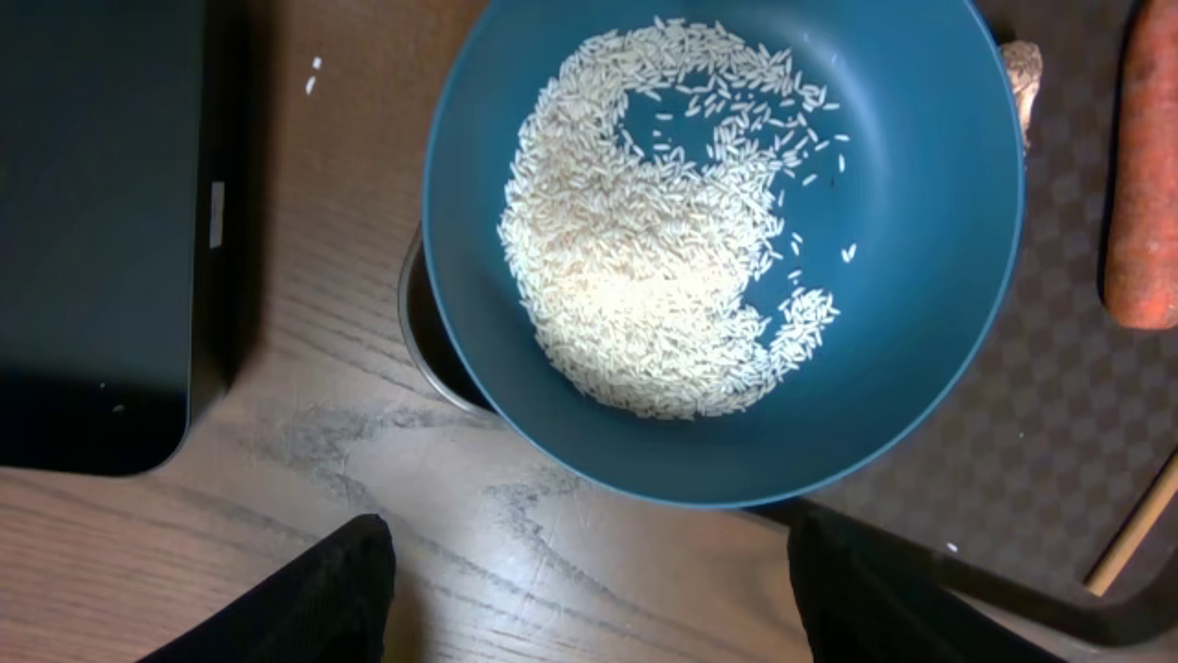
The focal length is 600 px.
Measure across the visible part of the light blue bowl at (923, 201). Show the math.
True span ≈ 19.9 cm
Edges: (426, 253), (1015, 253)
Span in the image = 1015 − 426 = 589 px
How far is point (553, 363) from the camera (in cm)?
23.7
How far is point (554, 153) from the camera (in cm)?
22.2
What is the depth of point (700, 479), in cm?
22.0
